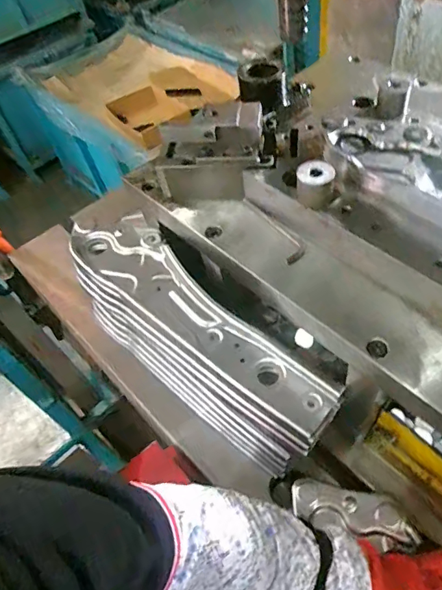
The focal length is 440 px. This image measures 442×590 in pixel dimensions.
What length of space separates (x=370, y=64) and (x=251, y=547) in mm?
994

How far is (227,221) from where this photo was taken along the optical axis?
22.70 inches

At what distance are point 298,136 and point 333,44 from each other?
0.557 m

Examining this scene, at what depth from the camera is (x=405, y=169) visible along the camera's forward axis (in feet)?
1.563

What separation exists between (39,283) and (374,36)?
34.30 inches

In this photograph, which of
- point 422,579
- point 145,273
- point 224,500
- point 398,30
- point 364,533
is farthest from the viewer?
point 398,30

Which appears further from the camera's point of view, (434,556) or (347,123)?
(347,123)

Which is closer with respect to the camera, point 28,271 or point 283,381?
point 283,381

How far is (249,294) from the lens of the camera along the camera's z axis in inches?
26.42

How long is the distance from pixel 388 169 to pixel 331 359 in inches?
10.27

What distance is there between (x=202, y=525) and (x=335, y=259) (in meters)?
0.307

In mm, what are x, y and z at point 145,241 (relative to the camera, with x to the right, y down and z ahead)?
(-107, -77, 657)

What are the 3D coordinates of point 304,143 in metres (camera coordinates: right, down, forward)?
(0.113, -0.202, 0.583)

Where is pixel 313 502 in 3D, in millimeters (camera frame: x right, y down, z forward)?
(118, 263, 550)

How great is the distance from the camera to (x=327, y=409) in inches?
19.08

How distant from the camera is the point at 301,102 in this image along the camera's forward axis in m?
0.696

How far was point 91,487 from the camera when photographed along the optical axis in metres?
0.301

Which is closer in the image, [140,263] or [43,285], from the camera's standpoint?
[140,263]

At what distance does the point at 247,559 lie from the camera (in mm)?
355

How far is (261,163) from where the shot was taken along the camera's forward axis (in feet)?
1.813

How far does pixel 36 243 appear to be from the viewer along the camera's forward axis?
94.4 cm

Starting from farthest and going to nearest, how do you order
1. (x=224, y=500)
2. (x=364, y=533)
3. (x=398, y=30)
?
1. (x=398, y=30)
2. (x=364, y=533)
3. (x=224, y=500)

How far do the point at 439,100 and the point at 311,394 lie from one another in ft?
1.670
